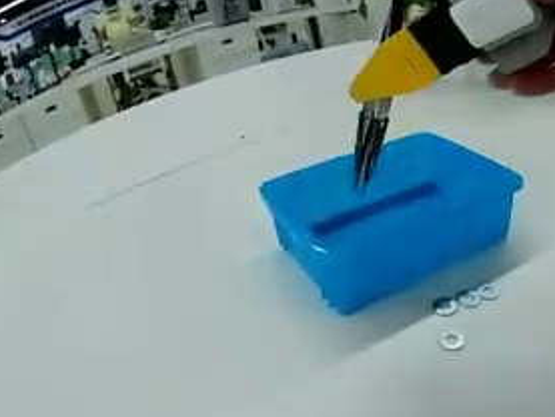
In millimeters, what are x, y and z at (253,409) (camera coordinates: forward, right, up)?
(217, -14, -112)

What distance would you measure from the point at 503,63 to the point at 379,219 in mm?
200

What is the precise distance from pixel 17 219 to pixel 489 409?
66.3 cm

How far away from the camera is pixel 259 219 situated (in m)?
0.39

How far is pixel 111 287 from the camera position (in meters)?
0.35

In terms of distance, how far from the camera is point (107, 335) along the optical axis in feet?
0.98

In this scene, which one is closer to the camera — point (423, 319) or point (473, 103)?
point (423, 319)

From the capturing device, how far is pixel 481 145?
448mm

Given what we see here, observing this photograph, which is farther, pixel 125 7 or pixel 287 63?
pixel 125 7

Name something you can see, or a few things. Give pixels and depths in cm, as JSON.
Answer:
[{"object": "tweezers", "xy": [371, 139], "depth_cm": 21.3}, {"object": "container", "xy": [397, 227], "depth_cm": 24.0}]

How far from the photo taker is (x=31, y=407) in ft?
0.81

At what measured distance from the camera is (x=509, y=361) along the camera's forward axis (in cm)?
20.4

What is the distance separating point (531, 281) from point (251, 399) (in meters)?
0.20

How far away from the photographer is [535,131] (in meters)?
0.47

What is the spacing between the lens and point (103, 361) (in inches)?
10.82

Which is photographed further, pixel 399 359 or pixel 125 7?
pixel 125 7

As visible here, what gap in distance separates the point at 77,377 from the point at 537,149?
0.51m

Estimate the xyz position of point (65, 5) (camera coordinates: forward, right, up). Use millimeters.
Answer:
(4348, -2601, 2634)
